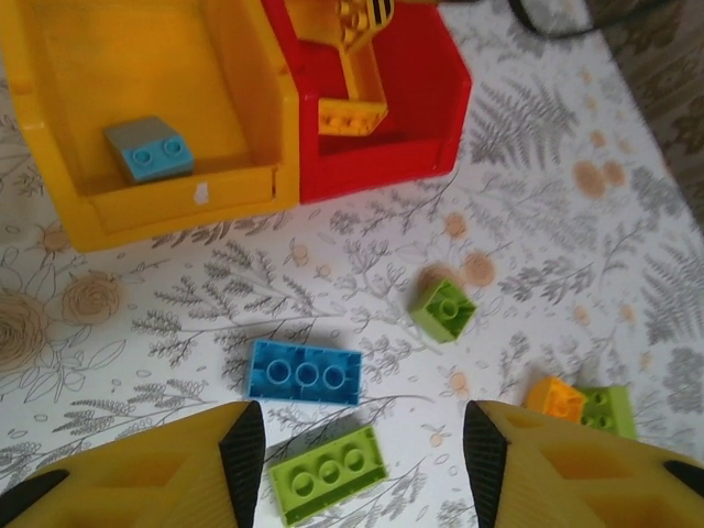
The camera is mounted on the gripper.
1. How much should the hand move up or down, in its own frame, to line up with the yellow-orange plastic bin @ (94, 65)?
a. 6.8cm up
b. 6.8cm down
a
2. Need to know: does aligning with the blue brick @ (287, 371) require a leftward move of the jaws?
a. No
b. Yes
b
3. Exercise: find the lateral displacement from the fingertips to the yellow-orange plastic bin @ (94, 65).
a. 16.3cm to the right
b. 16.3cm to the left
b
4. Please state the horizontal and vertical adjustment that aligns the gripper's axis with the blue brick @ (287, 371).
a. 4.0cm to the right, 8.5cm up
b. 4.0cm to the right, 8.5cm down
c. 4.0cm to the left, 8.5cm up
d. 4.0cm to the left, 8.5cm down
d
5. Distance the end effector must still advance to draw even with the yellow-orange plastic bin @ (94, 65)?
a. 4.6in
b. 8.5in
b
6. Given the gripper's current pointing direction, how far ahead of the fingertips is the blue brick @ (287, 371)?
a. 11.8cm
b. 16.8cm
a
